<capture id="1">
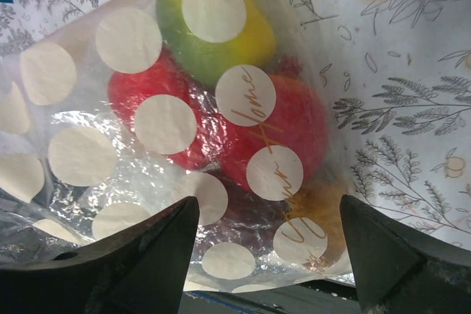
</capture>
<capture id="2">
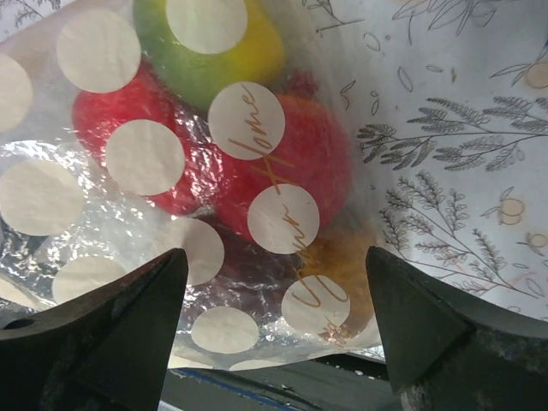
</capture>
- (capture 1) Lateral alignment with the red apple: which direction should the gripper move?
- left
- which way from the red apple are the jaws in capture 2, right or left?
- right
